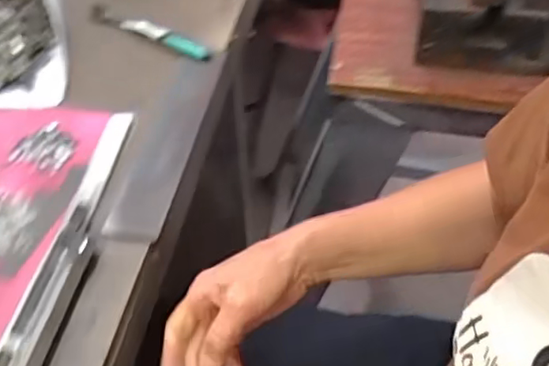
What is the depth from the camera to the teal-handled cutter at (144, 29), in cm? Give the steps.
Opposite edges: (91, 9), (212, 56)
Real span across the line of sight ≈ 15.2 cm
Span in the image = √((212 - 91)² + (56 - 9)²) = 130 px
Focal length ≈ 580 px
Distance = focal length × real span / span in the image = 580 × 15.2 / 130 = 67.8 cm
